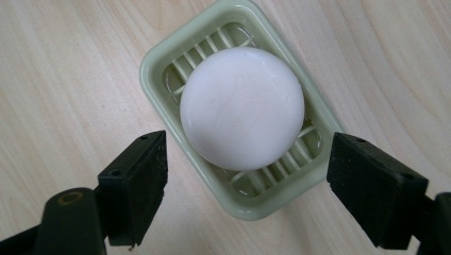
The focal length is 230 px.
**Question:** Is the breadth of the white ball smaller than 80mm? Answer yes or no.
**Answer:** Yes.

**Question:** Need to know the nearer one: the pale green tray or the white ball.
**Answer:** The white ball.

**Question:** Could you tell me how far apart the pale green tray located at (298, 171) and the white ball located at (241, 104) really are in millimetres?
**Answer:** 62mm.

